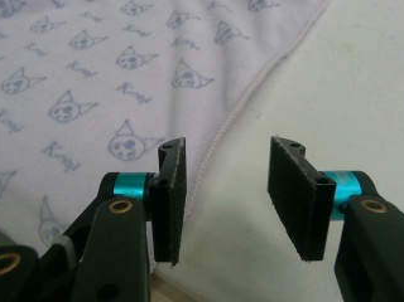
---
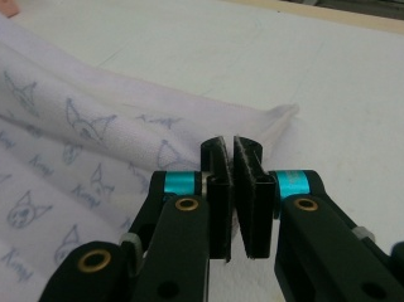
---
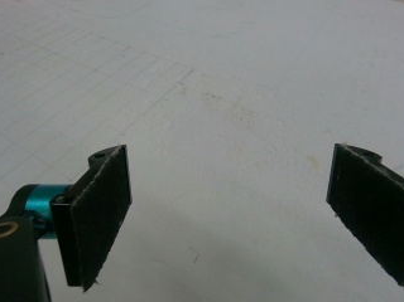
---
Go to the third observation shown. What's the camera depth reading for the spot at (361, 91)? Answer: 229 mm
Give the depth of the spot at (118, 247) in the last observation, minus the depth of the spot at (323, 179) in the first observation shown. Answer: 75 mm
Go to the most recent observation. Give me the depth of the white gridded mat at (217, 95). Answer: 228 mm
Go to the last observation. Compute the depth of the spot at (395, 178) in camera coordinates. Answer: 73 mm
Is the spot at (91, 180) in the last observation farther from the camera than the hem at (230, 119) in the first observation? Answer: no
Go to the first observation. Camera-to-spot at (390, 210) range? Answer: 65 mm
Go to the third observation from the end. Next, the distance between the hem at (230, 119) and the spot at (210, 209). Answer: 59 mm
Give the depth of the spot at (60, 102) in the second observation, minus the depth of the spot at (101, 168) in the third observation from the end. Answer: 41 mm
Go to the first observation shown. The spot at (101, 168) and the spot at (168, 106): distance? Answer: 57 mm
